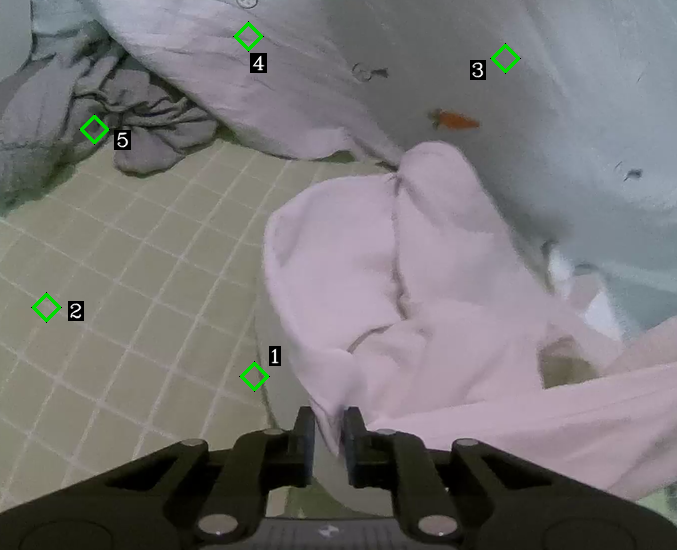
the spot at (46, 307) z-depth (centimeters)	21.8
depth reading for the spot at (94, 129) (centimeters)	31.7
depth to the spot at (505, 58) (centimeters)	38.6
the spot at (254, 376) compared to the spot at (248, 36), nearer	spot at (254, 376)
